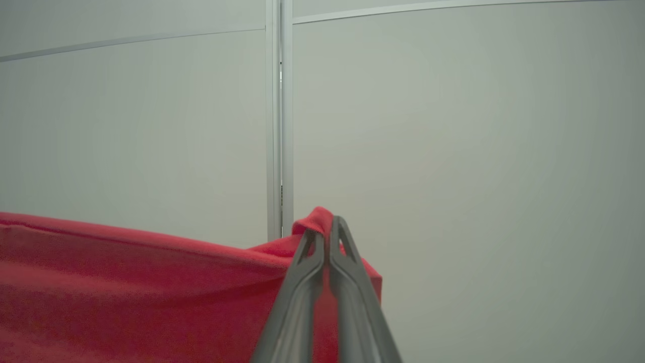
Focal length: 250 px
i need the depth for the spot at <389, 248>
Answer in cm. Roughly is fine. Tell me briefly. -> The spot at <389, 248> appears at a camera distance of 62 centimeters.
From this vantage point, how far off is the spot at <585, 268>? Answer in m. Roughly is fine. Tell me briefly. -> The spot at <585, 268> is at a depth of 0.55 meters.
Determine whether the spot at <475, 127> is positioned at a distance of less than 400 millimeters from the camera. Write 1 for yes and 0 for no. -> 0
